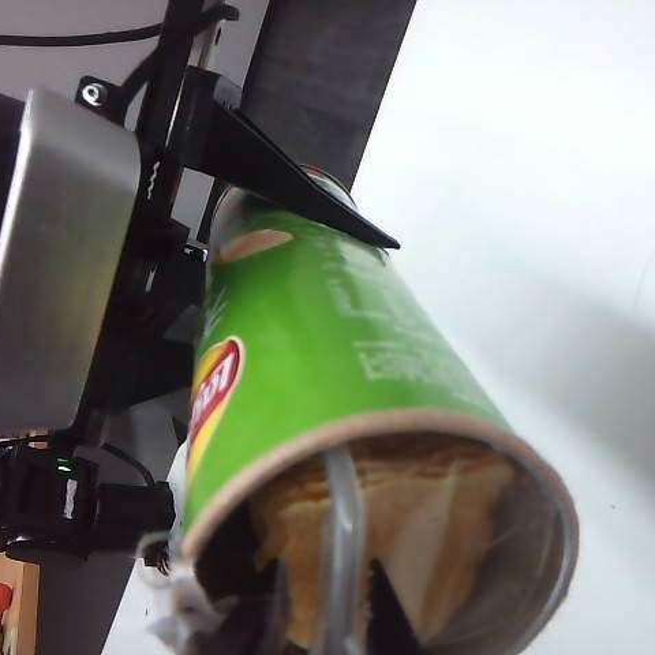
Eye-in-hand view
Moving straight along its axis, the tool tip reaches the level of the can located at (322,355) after 3.7 cm.
